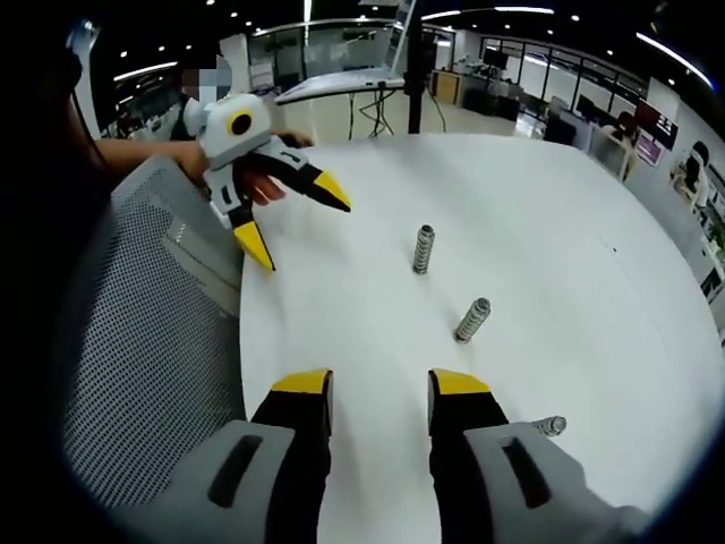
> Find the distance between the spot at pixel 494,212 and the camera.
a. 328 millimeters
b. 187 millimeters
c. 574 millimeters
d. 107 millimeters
a. 328 millimeters
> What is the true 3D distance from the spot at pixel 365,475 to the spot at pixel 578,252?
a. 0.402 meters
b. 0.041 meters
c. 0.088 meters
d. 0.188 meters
a. 0.402 meters
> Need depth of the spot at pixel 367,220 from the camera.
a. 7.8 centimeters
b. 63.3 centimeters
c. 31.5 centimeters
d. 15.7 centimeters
c. 31.5 centimeters
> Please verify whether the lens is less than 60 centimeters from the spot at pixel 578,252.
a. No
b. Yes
b. Yes
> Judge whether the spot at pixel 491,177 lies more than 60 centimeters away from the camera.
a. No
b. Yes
a. No
